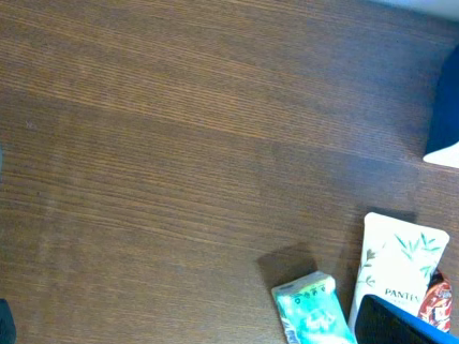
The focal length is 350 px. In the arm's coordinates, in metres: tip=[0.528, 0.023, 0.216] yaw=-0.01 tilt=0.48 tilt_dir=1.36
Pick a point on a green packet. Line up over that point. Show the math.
Green packet: at (321, 339)
Going straight down, the gripper lands at: (161, 232)
Offset right in the picture ≈ 0.137 m
Offset up in the picture ≈ -0.088 m
Picture right, in the arm's axes = (cos(yaw), sin(yaw)) = (cos(-0.01), sin(-0.01)) = (1.000, -0.010)
Picture up, in the arm's axes = (-sin(yaw), cos(yaw)) = (0.010, 1.000)
Move = offset right * picture right + offset up * picture up = 0.137 * (1.000, -0.010) + (-0.088) * (0.010, 1.000) = (0.136, -0.089) m
Goal = tip + move = (0.528, 0.023) + (0.136, -0.089) = (0.664, -0.066) m
Distance to move = sqrt(0.136^2 + (-0.089)^2) = 0.163 m
Already lined up (within 0.02 m)? 0.163 >= 0.02, so no
